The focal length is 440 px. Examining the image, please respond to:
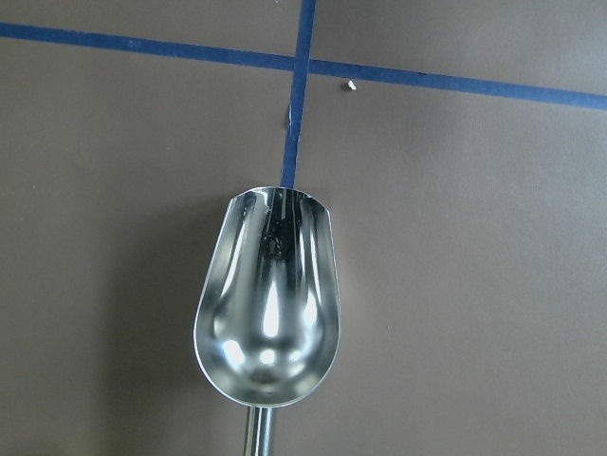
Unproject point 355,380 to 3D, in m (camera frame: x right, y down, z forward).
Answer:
(0.039, 0.119, 0.339)

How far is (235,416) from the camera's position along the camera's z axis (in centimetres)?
33.9

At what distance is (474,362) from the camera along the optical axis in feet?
1.113

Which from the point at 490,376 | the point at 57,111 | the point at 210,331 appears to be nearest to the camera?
the point at 210,331

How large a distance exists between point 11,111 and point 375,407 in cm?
35.0

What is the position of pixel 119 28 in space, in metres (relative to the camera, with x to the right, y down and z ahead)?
(-0.133, -0.142, 0.315)

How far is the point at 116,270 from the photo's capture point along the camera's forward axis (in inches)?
12.94

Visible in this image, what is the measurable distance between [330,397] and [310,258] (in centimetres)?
11.3

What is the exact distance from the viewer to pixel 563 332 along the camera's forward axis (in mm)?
339

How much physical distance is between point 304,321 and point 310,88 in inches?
6.59

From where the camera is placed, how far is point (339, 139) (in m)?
0.324

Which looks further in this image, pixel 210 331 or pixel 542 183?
pixel 542 183

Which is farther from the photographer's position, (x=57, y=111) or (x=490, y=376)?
(x=490, y=376)

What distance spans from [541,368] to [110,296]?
33.5cm

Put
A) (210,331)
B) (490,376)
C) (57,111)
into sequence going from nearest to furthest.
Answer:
(210,331) < (57,111) < (490,376)

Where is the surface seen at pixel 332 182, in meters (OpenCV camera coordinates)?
(0.021, -0.033, 0.326)

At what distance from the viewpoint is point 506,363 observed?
0.340 meters

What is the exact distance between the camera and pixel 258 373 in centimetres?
29.9

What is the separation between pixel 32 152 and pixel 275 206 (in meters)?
0.183

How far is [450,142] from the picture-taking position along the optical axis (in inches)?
12.81

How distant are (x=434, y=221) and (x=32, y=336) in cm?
31.6

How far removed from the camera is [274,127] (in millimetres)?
322
